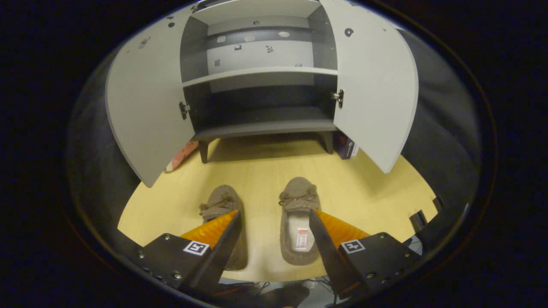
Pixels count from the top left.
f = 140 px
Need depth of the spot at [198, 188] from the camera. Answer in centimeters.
36.3
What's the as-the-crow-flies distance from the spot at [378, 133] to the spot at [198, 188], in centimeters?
48.7
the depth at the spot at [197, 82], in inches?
11.6
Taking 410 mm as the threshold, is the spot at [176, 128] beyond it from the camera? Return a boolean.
false
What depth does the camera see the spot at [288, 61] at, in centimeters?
48.8
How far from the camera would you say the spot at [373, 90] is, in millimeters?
189
